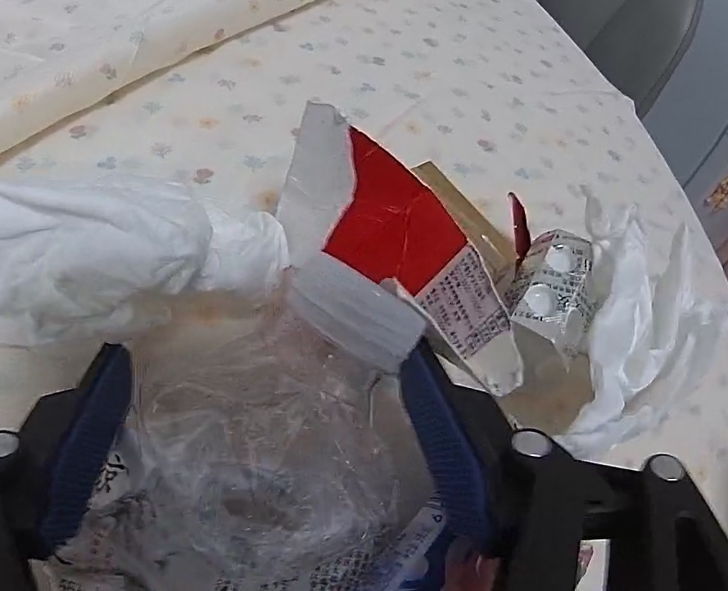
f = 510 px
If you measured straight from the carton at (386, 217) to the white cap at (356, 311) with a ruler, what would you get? 2.9 cm
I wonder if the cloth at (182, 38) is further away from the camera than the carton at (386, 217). yep
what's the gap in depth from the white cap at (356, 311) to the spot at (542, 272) 4.0 cm
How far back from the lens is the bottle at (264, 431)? 11.1 cm
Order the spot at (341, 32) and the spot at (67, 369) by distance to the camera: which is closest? the spot at (67, 369)
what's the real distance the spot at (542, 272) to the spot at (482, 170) 8.2 cm
